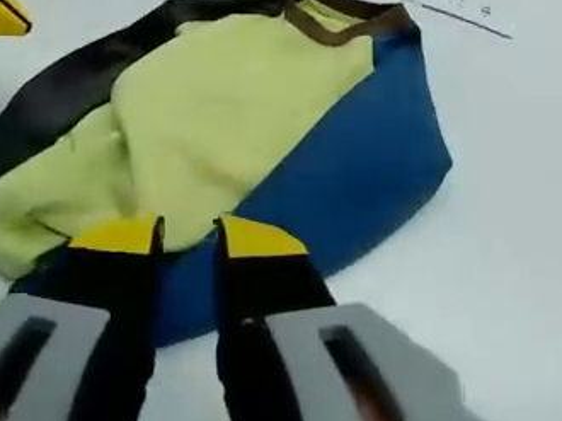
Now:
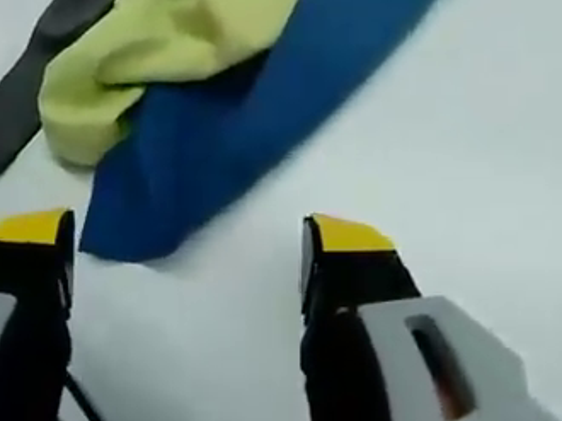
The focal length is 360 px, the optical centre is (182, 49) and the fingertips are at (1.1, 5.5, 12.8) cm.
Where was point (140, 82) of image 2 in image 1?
[63, 233]
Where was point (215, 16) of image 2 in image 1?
[140, 210]
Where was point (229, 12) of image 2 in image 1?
[155, 209]
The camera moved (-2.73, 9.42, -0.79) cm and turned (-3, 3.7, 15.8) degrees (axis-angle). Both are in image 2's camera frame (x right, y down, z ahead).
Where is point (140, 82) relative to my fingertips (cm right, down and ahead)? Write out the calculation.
Match in image 1: (63, 233)
Lens distortion: too large to triangulate
Depth: about 19.1 cm
Right of the camera = (x - centre x) * depth / focal length = (140 - 182) * 19.1 / 360 = -2.2 cm
Down from the camera = (y - centre y) * depth / focal length = (82 - 49) * 19.1 / 360 = 1.8 cm
Offset = (right, down, depth) - fingertips = (-2.2, 1.8, 19.1) - (1.1, 5.5, 12.8) = (-3.3, -3.7, 6.3) cm
Is that point where the fingertips would close? no
